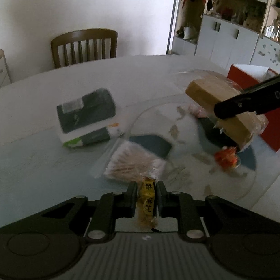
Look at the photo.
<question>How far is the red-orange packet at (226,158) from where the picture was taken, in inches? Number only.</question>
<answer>9.1</answer>
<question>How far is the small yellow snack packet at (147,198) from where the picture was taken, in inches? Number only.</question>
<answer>5.0</answer>
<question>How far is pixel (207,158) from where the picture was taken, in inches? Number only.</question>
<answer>10.4</answer>
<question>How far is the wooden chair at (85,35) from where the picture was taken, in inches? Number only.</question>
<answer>36.1</answer>
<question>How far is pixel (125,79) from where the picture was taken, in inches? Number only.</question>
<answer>17.1</answer>
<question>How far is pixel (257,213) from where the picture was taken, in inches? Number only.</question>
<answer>7.6</answer>
